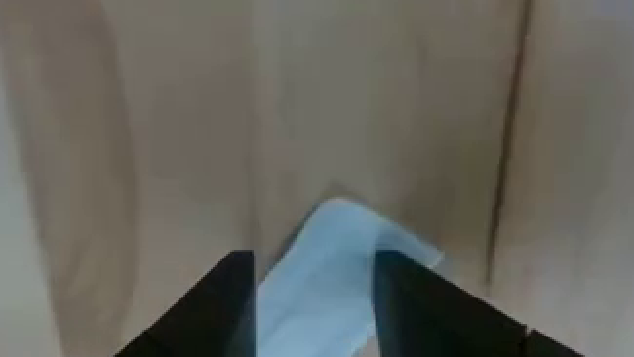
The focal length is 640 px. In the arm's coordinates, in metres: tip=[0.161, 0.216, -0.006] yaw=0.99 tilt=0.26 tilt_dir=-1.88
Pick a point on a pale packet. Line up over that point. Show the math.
Pale packet: pixel (313, 307)
Spot straight below the gripper: (332, 287)
Error right in the image ≈ -0.003 m
Error up in the image ≈ -0.004 m
Image right, in the arm's axes = (cos(yaw), sin(yaw)) = (cos(0.99), sin(0.99)) = (0.549, 0.836)
Image up, in the arm's axes = (-sin(yaw), cos(yaw)) = (-0.836, 0.549)
Move = error right · image right + error up · image up = -0.003 · (0.549, 0.836) + (-0.004) · (-0.836, 0.549) = (0.002, -0.005) m
Target = tip + move = (0.161, 0.216) + (0.002, -0.005) = (0.163, 0.211) m
Distance to move = √(0.002² + (-0.005)²) = 0.005 m
Lined up before moving (within 0.02 m)? 0.005 < 0.02, so yes
